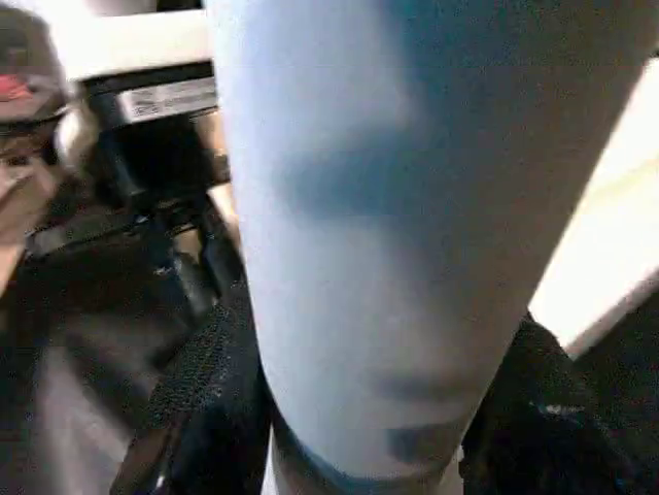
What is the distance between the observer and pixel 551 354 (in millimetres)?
70

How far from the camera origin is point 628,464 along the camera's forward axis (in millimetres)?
53

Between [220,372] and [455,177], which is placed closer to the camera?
[455,177]

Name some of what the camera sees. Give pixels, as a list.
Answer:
- pale label strip [166,100]

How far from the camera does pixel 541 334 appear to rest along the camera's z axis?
0.244ft

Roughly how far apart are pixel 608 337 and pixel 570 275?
0.119ft

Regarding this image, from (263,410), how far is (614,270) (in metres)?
0.214

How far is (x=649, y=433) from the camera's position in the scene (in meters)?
0.158

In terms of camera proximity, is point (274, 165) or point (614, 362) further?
point (614, 362)

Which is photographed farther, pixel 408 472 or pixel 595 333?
pixel 595 333

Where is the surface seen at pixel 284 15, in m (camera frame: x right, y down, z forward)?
(-0.004, -0.021, 0.037)

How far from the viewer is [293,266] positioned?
5.3 centimetres

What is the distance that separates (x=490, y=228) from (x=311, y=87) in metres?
0.025

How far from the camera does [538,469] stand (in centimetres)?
6.2

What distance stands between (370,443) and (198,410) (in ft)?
0.098

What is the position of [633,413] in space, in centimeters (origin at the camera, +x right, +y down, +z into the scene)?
(12.6, 6.8, 16.4)

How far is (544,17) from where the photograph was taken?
33mm

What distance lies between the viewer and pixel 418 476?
79 millimetres
